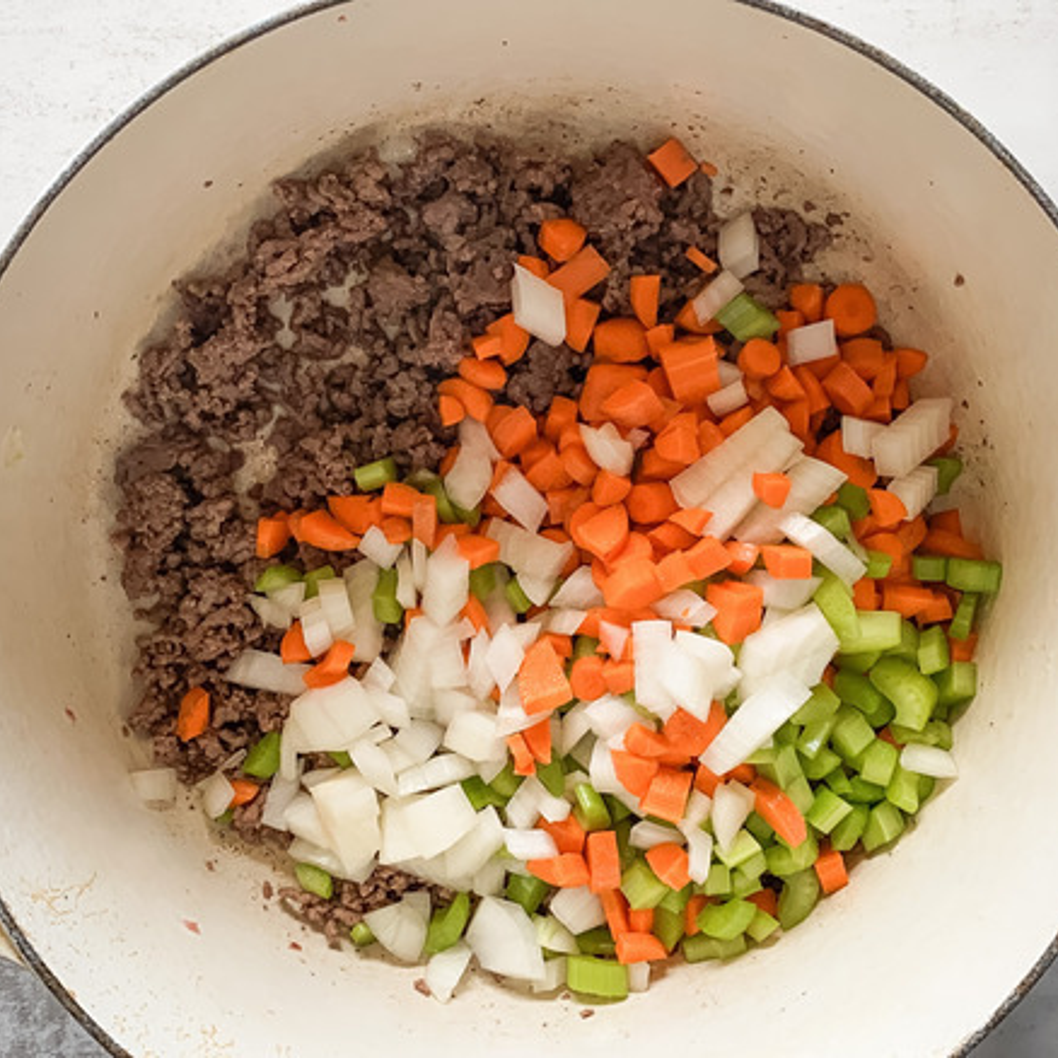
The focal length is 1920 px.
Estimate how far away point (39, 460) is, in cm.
46.8
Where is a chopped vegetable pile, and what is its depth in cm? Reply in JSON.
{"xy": [621, 634], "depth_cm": 46.9}
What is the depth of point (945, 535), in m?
0.49
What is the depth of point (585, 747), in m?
0.48
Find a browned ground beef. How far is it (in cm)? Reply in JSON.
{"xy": [356, 387], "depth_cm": 48.8}
